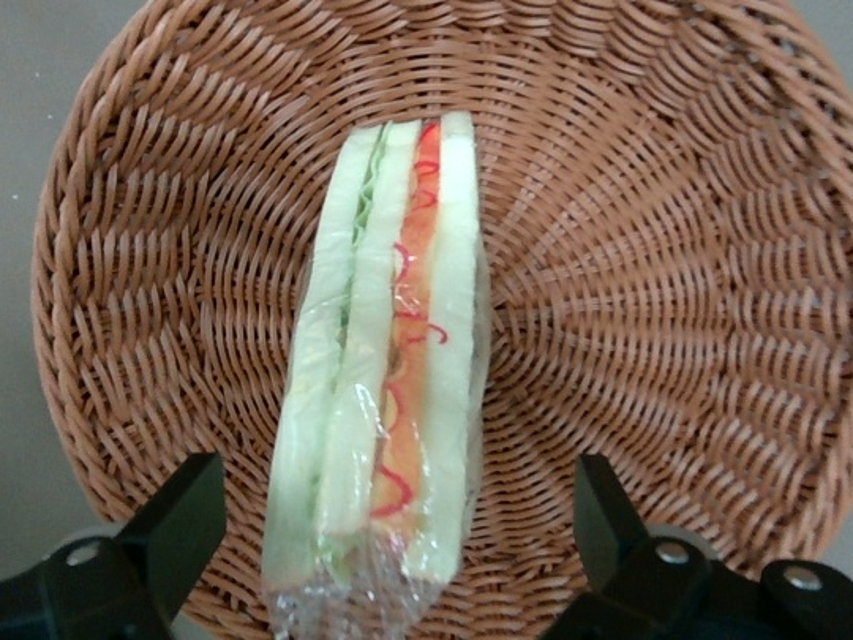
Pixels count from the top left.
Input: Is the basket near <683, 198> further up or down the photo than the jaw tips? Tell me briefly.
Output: The basket near <683, 198> is further up in the photo.
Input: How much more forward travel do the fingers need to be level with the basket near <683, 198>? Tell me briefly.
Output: Roughly 0.079 meters.
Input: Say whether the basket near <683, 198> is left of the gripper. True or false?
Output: False
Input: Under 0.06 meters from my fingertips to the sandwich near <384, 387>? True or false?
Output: True
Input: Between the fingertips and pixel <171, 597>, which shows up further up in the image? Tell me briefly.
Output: The fingertips are further up in the image.
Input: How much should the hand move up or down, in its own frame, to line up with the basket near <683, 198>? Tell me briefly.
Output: A correction of 0.067 meters up.
